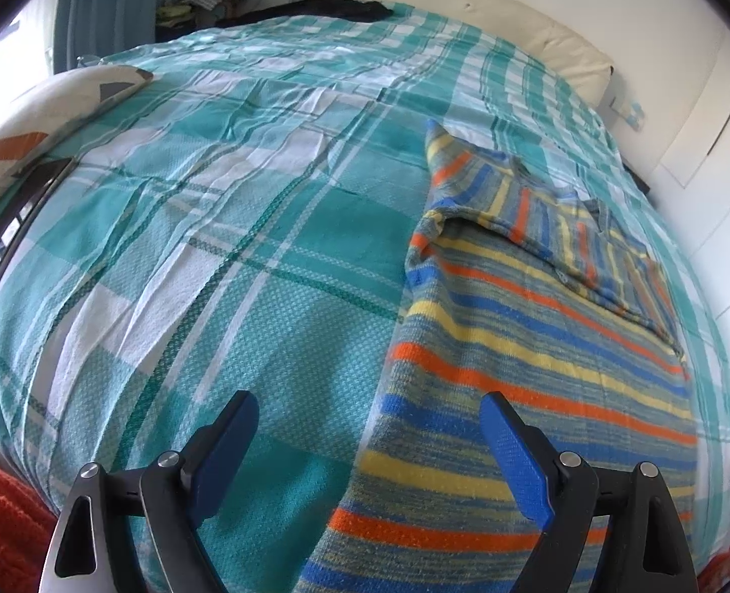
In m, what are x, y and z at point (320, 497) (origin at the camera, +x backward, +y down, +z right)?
(-0.103, 0.079, -0.018)

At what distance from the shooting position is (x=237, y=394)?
0.327 ft

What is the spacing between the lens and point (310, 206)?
0.195 meters

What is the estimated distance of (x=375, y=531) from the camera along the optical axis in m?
0.096

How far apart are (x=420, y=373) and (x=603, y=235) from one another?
0.321m

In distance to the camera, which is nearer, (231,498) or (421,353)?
(231,498)

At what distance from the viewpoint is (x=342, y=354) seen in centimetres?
14.1

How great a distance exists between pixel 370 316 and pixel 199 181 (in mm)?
155

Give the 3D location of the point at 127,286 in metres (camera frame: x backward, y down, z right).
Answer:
(-0.130, -0.007, -0.126)

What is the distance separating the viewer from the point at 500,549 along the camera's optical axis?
0.316 ft

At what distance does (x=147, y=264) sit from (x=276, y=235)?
0.257ft

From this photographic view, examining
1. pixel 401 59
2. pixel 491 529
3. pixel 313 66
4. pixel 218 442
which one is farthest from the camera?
pixel 401 59

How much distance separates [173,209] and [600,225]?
457 millimetres

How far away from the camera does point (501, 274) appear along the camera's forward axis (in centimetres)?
20.0

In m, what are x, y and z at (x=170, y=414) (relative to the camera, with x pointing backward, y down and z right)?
(-0.104, 0.048, -0.081)

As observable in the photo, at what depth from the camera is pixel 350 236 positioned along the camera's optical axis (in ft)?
0.618

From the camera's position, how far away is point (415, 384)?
13.3 cm

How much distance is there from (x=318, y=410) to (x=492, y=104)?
2.555ft

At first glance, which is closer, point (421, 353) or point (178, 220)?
point (421, 353)

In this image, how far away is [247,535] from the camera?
0.087 m

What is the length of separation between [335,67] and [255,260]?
0.489m

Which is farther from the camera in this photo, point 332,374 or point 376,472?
point 332,374

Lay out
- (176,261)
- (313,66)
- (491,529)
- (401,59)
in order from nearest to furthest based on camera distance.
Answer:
(491,529)
(176,261)
(313,66)
(401,59)
